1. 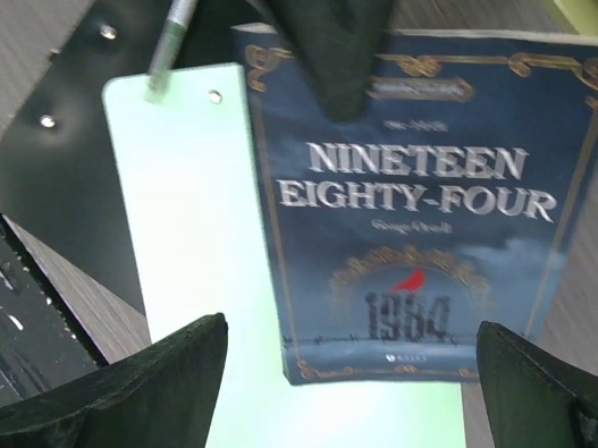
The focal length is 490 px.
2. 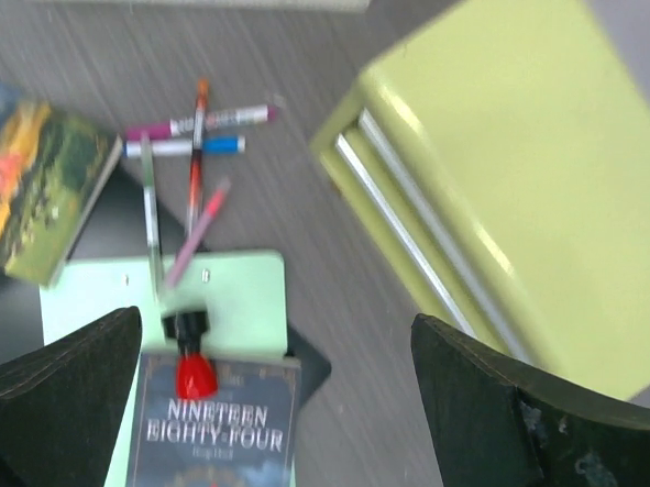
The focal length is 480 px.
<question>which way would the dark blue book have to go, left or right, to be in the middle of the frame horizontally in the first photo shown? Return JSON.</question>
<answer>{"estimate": "left"}</answer>
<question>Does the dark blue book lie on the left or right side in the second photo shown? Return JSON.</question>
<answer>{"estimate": "left"}</answer>
